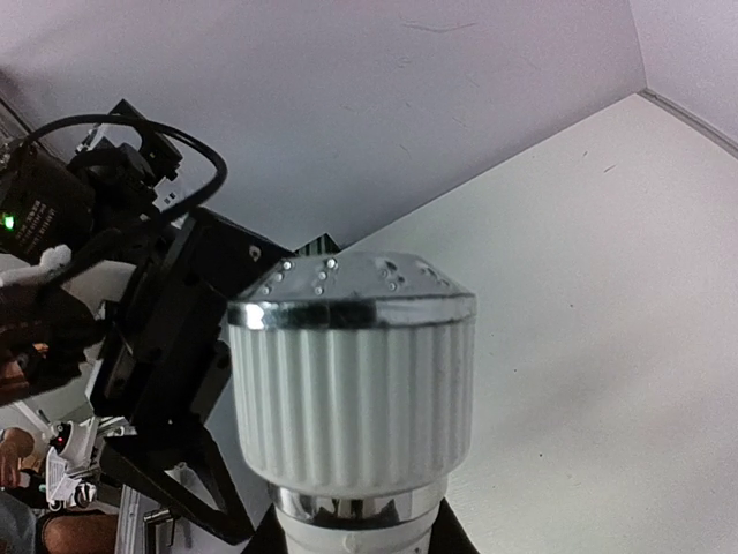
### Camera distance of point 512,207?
60.8 centimetres or so.

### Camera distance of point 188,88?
56.4 centimetres or so.

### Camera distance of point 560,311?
45.3 centimetres or so.

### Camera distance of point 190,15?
48.6 centimetres or so.

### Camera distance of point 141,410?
17.3 centimetres or so.

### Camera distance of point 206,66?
54.6 centimetres or so.

